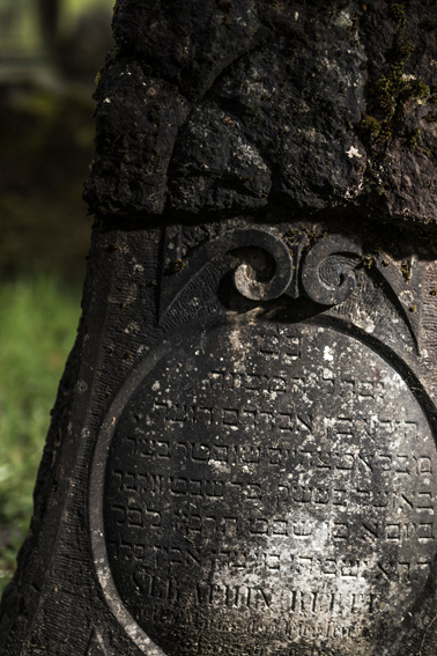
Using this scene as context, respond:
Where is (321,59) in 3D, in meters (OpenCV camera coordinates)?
(0.22, -0.57, 2.16)

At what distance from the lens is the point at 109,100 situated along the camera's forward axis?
7.06ft

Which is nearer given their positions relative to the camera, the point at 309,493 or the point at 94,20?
the point at 309,493

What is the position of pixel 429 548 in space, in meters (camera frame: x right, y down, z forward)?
(0.46, 0.48, 2.20)

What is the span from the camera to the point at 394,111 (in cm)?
217

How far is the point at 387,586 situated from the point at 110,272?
903mm

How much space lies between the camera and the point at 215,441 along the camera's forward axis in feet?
7.15

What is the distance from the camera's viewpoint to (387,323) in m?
2.19

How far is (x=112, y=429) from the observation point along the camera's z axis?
7.21ft

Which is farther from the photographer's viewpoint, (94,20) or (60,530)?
(94,20)

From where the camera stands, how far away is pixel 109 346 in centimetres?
220

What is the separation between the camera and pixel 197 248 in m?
2.18

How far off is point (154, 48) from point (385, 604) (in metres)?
1.28

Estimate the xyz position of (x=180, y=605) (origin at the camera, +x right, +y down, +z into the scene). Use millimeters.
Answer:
(-79, 588, 2156)

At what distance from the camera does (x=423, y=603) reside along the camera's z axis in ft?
7.17

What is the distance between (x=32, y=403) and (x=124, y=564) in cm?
250

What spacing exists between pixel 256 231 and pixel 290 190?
0.38ft

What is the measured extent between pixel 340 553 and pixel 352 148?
87 centimetres

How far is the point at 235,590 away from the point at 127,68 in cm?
112

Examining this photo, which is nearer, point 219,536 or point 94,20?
point 219,536

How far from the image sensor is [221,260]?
7.16ft
